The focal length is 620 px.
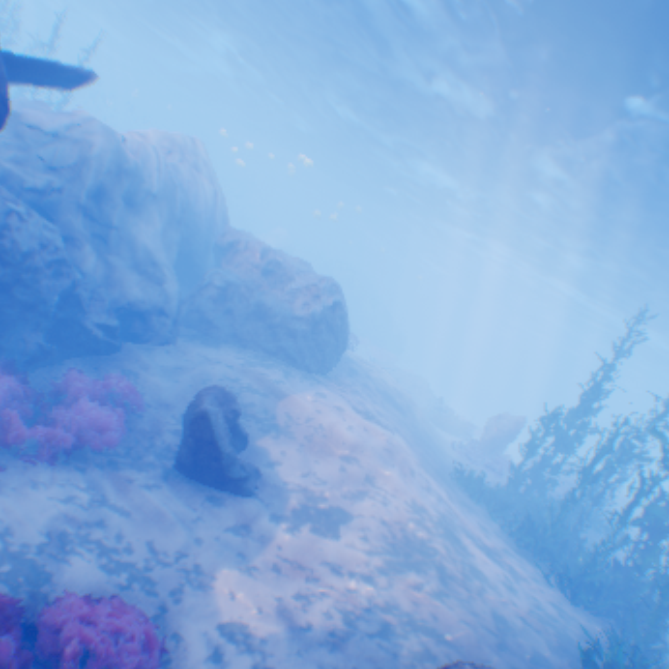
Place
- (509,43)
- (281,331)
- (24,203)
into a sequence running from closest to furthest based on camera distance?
(24,203)
(281,331)
(509,43)

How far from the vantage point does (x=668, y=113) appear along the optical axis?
18.7 m

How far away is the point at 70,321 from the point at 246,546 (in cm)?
728

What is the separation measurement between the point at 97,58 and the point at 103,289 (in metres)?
66.9

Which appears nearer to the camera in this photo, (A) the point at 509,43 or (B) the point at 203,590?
(B) the point at 203,590

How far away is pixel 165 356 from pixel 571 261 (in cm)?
3107

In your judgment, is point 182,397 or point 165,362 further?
point 165,362

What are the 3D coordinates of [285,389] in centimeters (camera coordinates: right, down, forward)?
(-128, 147, 1572)

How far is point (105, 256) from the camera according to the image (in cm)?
1551

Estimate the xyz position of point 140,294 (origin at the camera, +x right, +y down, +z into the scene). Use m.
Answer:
(-4.90, -0.93, 15.57)

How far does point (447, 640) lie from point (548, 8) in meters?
16.2

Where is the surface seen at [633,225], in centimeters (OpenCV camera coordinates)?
(1326, -473, 2815)

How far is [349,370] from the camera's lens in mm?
21344

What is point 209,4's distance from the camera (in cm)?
3260

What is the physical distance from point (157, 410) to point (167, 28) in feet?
118

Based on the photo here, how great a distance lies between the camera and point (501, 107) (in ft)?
80.6

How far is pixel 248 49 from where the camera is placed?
3593 cm

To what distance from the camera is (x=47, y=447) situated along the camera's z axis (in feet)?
34.9

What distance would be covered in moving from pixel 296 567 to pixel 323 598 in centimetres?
76

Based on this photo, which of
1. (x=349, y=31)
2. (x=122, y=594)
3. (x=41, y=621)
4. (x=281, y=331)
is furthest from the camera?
(x=349, y=31)

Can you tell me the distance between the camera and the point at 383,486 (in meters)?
12.9

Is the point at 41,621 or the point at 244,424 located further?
the point at 244,424

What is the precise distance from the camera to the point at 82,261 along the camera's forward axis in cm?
1462
